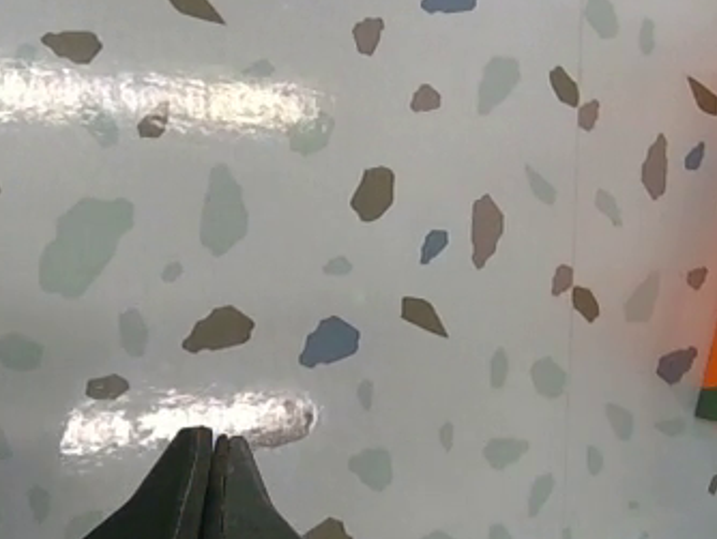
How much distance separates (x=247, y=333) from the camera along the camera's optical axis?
212 mm

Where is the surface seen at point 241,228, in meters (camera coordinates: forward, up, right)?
(0.210, 0.010, -0.030)

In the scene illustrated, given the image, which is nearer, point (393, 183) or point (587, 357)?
point (393, 183)

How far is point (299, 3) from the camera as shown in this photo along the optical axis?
0.709 ft

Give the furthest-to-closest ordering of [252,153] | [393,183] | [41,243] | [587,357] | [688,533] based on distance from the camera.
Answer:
[688,533], [587,357], [393,183], [252,153], [41,243]

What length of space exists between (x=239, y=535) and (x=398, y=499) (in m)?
0.150

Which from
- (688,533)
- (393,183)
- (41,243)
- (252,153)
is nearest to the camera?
(41,243)

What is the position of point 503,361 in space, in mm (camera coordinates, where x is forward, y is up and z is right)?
(255, -28, 43)

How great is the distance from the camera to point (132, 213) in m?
0.195

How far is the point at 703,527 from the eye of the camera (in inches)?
12.03

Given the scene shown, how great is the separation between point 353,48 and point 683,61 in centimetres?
12.5

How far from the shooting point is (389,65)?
0.231 meters

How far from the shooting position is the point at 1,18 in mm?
178

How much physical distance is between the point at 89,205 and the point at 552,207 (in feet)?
0.462

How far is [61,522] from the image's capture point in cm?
18.8

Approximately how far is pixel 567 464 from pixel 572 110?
11.0 centimetres

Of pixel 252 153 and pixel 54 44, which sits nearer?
pixel 54 44

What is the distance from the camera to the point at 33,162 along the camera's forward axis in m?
0.183

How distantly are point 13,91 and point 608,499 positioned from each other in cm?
22.0

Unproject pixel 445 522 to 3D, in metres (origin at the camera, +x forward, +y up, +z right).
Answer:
(0.247, -0.074, 0.025)

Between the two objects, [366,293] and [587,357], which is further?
[587,357]

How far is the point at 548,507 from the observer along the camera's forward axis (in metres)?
0.267

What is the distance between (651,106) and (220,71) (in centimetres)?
14.9
